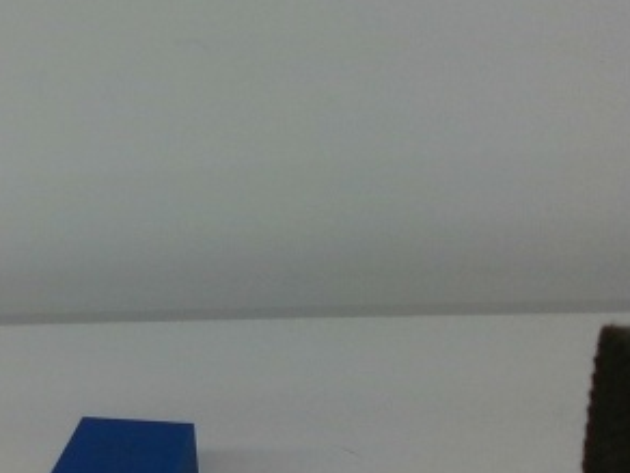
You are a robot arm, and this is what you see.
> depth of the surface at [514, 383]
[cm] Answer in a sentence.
The distance between the lens and the surface at [514, 383] is 55 cm.
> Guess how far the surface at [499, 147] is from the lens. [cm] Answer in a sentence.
The distance from the camera to the surface at [499, 147] is 64 cm.
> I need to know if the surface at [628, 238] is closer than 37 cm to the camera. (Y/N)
N
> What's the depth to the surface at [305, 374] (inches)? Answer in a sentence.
In this image, the depth of the surface at [305, 374] is roughly 22 in.
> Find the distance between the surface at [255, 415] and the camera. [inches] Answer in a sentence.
In this image, the depth of the surface at [255, 415] is roughly 20 in.
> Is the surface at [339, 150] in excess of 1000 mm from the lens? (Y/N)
N
